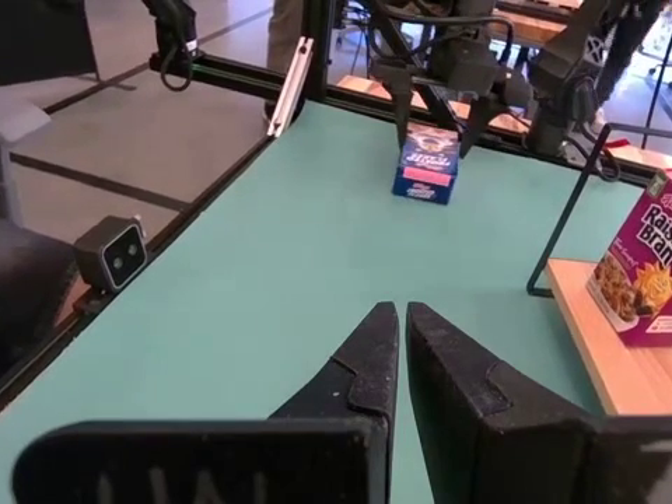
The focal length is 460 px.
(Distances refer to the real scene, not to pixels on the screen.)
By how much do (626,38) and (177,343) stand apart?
65.0 centimetres

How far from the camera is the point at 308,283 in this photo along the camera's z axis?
16.77 inches

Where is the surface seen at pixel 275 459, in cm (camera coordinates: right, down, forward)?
(-0.5, 1.6, 3.6)

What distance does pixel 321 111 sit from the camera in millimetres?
719

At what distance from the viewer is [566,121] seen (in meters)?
0.61

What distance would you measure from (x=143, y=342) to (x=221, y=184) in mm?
231

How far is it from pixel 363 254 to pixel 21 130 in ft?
2.18

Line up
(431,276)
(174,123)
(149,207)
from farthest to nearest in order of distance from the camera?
(174,123)
(149,207)
(431,276)

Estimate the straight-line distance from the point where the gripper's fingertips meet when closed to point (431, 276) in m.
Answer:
0.35

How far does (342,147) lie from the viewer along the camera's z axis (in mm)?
633

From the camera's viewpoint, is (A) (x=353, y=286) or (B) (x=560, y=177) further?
(B) (x=560, y=177)

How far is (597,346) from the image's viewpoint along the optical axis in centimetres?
33.7

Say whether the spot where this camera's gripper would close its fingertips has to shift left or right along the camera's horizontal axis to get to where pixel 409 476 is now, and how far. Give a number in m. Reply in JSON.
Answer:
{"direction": "right", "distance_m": 0.030}

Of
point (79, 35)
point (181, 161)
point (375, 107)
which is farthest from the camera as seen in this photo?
point (79, 35)

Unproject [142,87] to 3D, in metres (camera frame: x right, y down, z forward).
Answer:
(-1.162, -0.991, 2.822)

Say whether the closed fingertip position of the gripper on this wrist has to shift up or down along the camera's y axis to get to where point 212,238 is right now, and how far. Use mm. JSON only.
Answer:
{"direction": "up", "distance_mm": 31}

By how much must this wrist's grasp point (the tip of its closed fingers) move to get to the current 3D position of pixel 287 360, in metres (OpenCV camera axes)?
(-0.056, 0.066, 0.250)

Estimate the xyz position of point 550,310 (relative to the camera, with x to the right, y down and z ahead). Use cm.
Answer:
(20.8, 5.6, 42.6)

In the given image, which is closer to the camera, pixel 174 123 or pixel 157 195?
pixel 157 195

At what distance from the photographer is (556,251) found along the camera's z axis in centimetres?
49.4

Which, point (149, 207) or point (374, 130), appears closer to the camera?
point (374, 130)

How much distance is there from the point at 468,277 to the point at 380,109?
37.4 centimetres

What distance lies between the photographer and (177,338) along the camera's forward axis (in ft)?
1.20

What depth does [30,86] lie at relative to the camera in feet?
8.79

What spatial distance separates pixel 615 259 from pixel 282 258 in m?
0.29

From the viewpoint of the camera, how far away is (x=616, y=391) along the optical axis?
0.31 metres

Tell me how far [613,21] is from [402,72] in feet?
0.99
